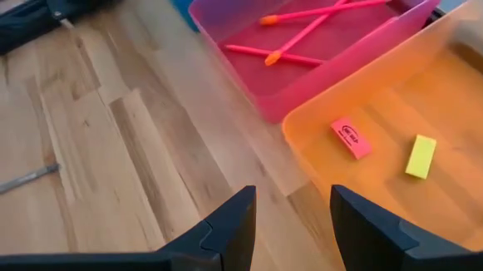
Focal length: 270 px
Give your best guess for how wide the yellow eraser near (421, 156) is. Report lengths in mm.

Approx. 21 millimeters.

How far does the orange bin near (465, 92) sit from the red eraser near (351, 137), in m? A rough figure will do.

Approx. 0.15 meters.

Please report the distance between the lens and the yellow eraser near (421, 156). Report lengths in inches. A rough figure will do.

Approx. 11 inches.

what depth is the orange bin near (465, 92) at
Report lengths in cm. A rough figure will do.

Approx. 31 centimeters.

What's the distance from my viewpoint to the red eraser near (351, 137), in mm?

Approx. 295 millimeters.

